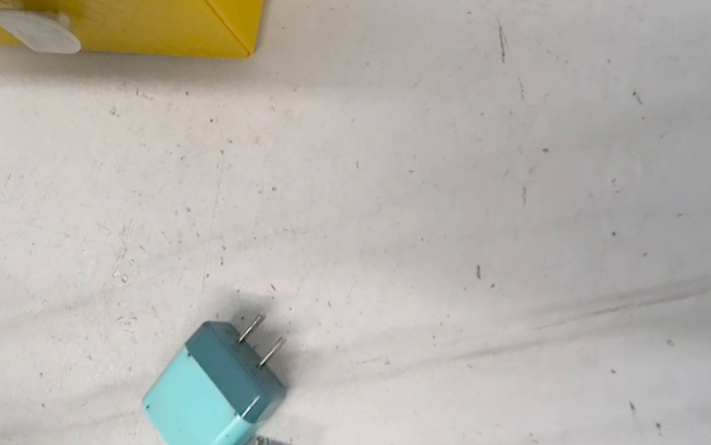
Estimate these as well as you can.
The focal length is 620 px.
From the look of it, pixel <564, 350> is 23.5 centimeters from the camera.
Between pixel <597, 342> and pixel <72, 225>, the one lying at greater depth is pixel <72, 225>.
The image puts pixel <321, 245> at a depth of 26.2 centimeters.
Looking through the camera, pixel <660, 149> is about 24.0 centimeters away.
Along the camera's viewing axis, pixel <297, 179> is 26.9 centimeters out.
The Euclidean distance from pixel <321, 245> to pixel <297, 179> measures 3.0 centimeters.
